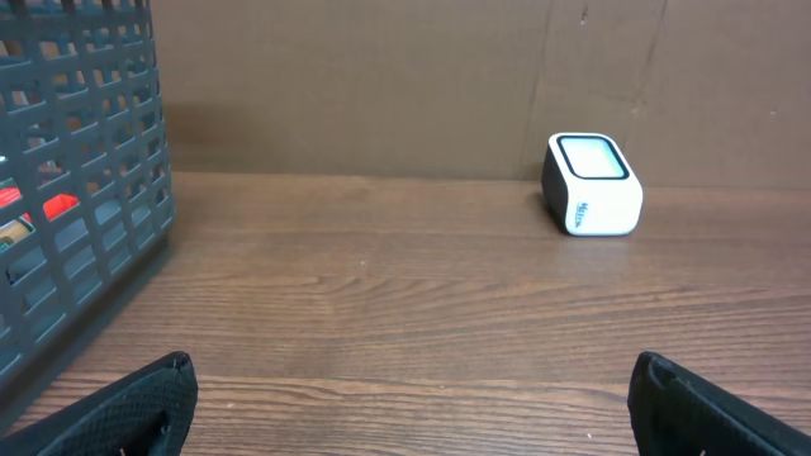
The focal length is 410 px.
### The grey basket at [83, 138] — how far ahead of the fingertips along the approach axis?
About 20 cm along the axis.

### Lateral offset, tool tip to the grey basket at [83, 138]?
22 cm left, roughly.

